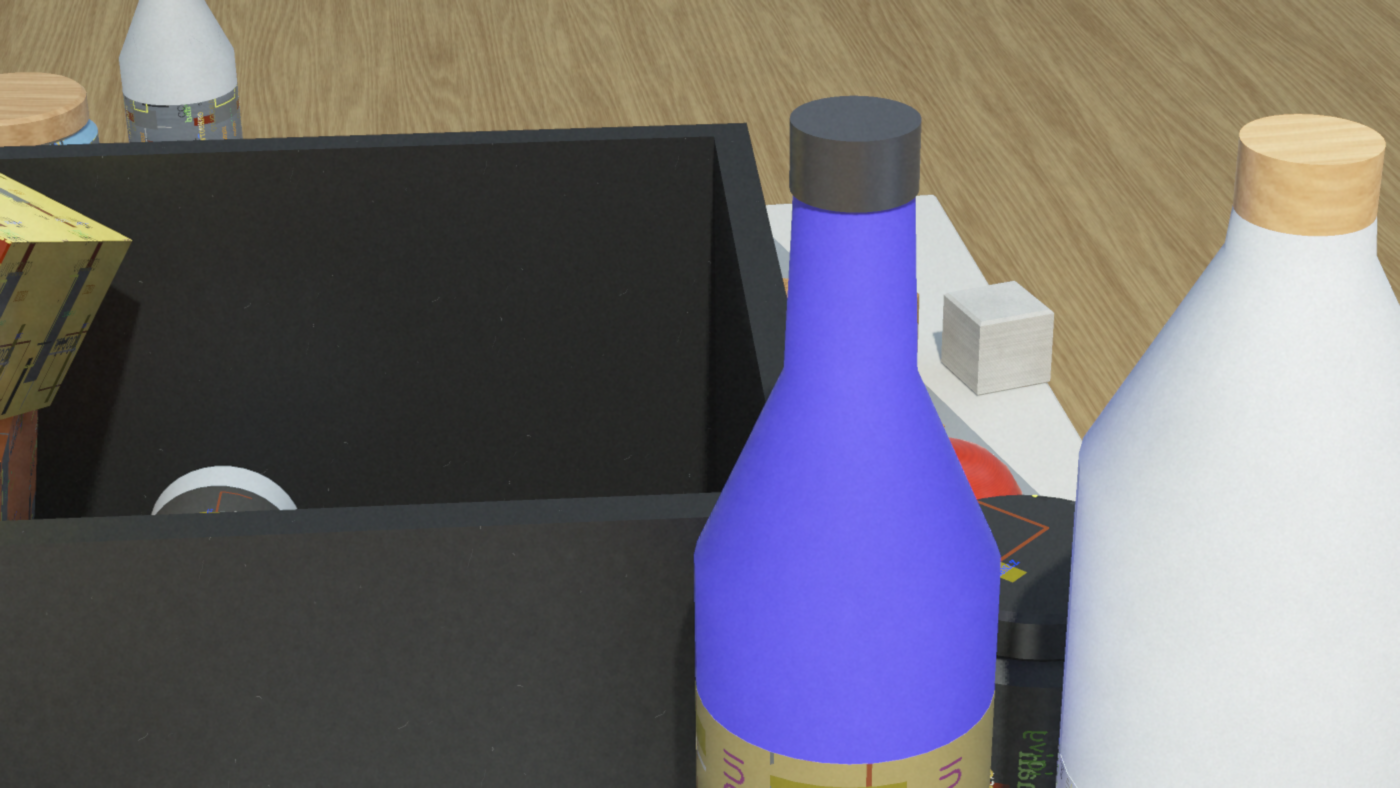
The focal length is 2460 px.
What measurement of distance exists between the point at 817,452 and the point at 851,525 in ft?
0.06

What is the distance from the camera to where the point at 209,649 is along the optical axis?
2.195 feet

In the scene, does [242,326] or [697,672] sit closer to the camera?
[697,672]

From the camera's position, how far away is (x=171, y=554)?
0.66 metres

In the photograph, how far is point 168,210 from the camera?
91.7 centimetres

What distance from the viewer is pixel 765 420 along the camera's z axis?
59.1cm

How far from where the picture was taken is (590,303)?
945mm

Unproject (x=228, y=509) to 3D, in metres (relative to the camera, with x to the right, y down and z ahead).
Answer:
(-0.171, 0.042, 0.892)

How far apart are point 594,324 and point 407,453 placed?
9.2 centimetres

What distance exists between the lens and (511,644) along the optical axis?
67.4cm

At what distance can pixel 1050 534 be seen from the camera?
69.4 cm

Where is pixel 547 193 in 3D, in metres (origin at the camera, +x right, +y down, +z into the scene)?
(-0.057, -0.075, 0.923)

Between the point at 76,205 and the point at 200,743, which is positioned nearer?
the point at 200,743

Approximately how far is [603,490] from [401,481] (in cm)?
8.0

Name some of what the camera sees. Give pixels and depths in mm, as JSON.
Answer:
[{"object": "cube", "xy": [997, 337], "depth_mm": 1092}]

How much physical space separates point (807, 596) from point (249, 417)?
0.43 metres

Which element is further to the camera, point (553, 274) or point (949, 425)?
point (949, 425)

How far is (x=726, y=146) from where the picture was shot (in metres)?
0.91
